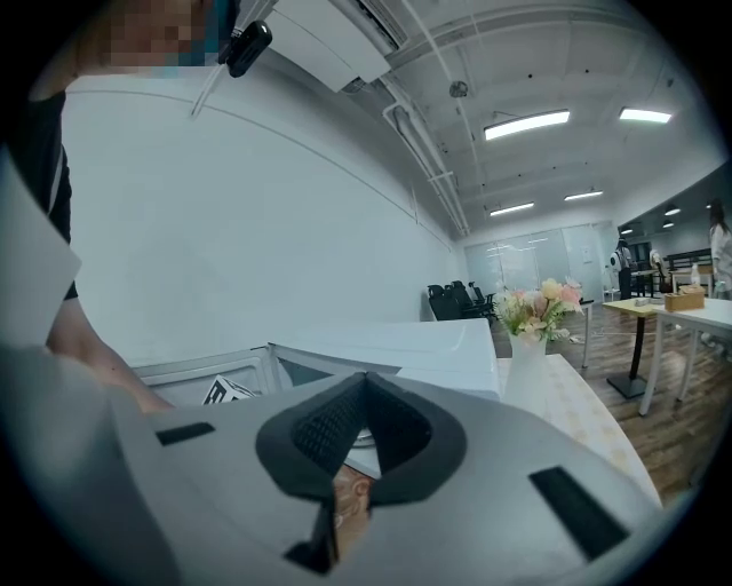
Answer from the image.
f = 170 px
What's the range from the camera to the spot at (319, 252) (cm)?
Around 96.0 cm.
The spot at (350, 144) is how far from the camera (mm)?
Around 1334 mm.
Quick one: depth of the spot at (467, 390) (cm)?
Around 11.0 cm.
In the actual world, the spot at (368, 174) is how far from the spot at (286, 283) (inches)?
Around 54.5 in.
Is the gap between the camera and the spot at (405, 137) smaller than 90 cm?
No.
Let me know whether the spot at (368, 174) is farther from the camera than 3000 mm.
No.
